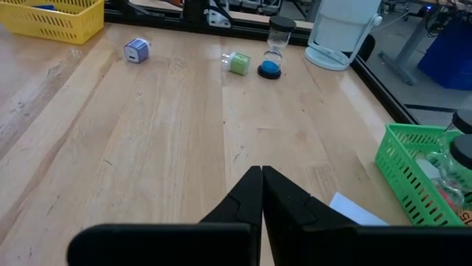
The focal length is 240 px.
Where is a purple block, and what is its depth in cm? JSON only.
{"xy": [136, 50], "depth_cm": 40.1}
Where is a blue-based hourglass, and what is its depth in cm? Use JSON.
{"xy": [275, 45], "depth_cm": 41.6}
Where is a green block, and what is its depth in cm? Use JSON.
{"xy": [239, 63], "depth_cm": 42.8}
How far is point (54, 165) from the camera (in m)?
0.25
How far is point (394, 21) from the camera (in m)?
3.55
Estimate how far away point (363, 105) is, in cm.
43.2
